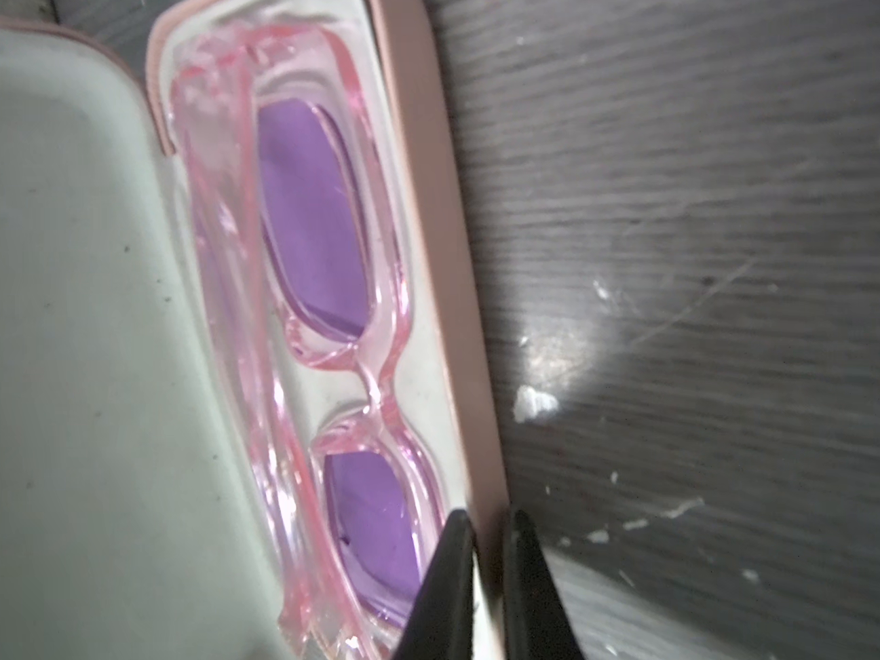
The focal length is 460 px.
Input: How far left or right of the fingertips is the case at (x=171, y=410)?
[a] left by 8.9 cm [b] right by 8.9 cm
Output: a
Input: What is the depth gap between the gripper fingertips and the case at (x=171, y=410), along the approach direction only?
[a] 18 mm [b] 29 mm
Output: b
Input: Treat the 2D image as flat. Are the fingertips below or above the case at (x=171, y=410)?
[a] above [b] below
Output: b
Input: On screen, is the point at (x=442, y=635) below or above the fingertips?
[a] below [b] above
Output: a
